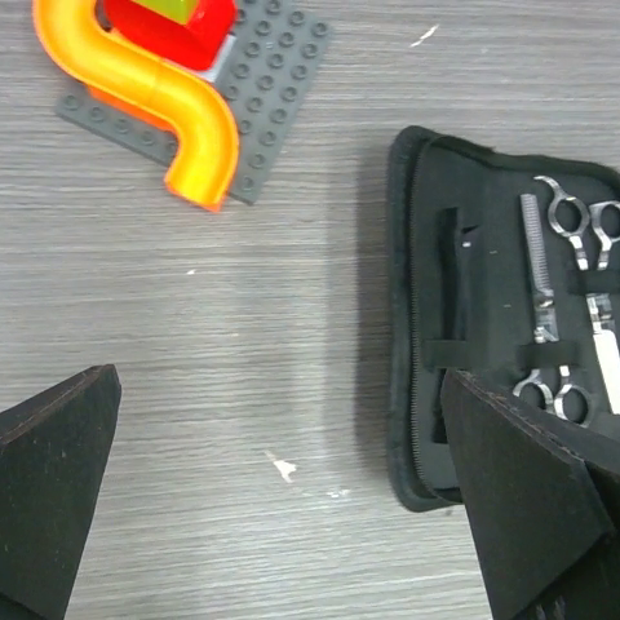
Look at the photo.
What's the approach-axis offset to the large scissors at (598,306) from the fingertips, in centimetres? Close to 14.7 cm.
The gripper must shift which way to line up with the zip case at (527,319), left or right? Pretty sure it's right.
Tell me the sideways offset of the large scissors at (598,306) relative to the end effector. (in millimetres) Best guess: 201 mm right.
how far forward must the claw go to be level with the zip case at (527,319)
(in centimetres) 13.8 cm forward.
